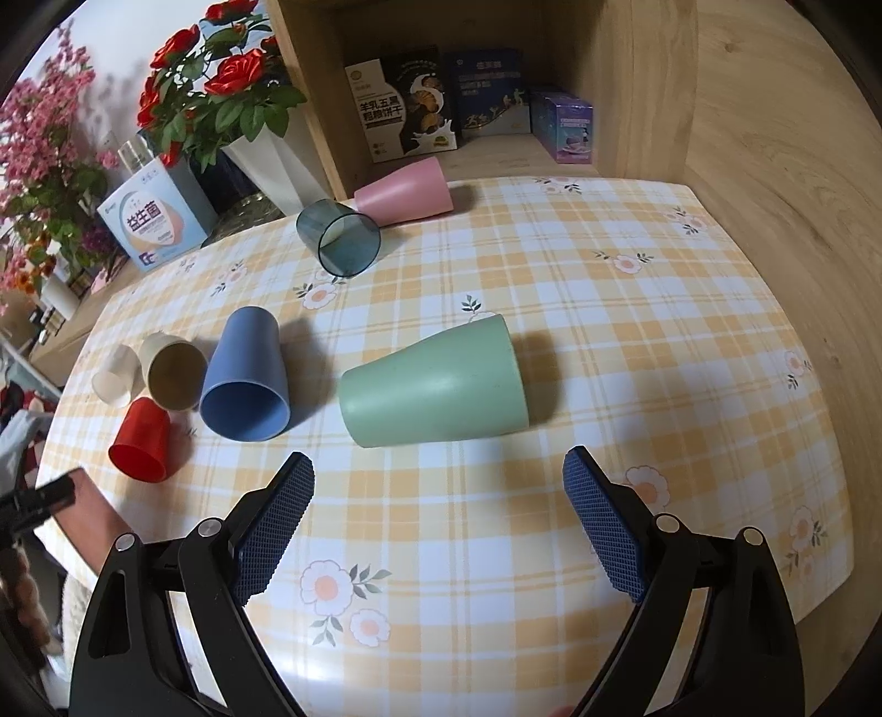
Operator: After swapping the blue cup at pixel <243, 404> with the green cup at pixel <455, 384>, is the blue cup at pixel <243, 404> on the left or right side of the green cup at pixel <455, 384>, as seen by the camera?
A. right
B. left
Robot: A. right
Operator: In standard image coordinates, where y grows downward, which of the pink cup at pixel <414, 190> or the green cup at pixel <455, 384> has the smaller y value?
A. the pink cup
B. the green cup
Robot: A. the pink cup
Operator: With view-space z negative in front of the camera, would the green cup at pixel <455, 384> or the pink cup at pixel <414, 190> have a z of smaller magnitude? Select the pink cup at pixel <414, 190> or the green cup at pixel <455, 384>.
A. the pink cup
B. the green cup
Robot: B. the green cup
Operator: Starting at the camera, which would the arm touch after the shorter straight move, the green cup at pixel <455, 384> or the pink cup at pixel <414, 190>?
A. the pink cup
B. the green cup
Robot: B. the green cup
Operator: If the frame were rotated by two half-turns, where would the blue cup at pixel <243, 404> sit relative to the green cup at pixel <455, 384>, right or left?
A. left
B. right
Robot: A. left
